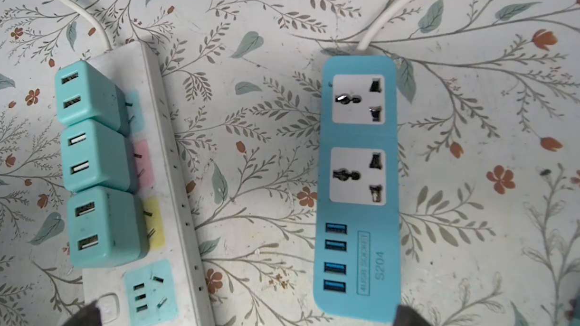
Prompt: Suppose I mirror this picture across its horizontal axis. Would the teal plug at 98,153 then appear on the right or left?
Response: left

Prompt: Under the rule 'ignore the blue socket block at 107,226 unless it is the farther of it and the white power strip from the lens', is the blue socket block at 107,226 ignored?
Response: yes

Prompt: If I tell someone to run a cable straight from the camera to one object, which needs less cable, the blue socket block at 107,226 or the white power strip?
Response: the blue socket block

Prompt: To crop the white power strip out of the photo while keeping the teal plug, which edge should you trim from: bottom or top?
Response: top

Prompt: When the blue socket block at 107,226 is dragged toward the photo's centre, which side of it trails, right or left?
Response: left

